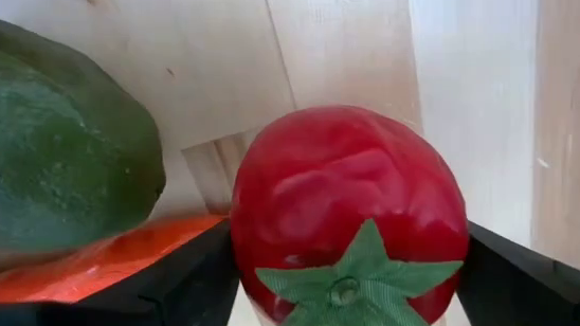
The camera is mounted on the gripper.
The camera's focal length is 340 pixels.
> Q: distance between the red tomato at column 349, row 220 and the avocado at column 58, row 157, in centimetres?
6.6
> Which object lies further away from the lens, point column 230, row 130 or the avocado at column 58, row 157?
point column 230, row 130
> what is distance of the red tomato at column 349, row 220 to the camera
I need it in centimetres.
7.3
> Would you say point column 309, row 105 sits under 20 centimeters away from the camera? True or false?
True.
> Find the distance between point column 473, row 1 and the camera. I need it in centimetres.
11.2
> Guess how far point column 510, row 309 is from the lens. I need it in centimetres.
7.1
> Quick one: depth of point column 300, row 186, in centimetres?
7.5
